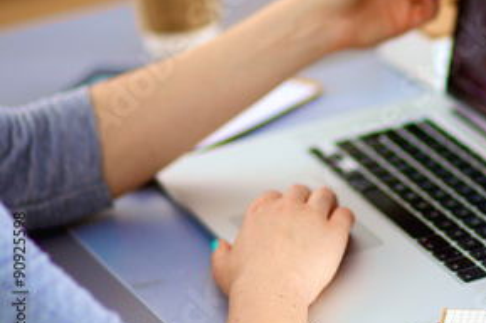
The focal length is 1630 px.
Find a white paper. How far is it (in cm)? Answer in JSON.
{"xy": [264, 110], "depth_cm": 132.3}
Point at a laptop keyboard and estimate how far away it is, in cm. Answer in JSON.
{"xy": [453, 201], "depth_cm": 115.8}
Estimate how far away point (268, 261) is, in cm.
106.5
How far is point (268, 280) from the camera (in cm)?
104.8
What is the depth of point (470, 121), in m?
1.266
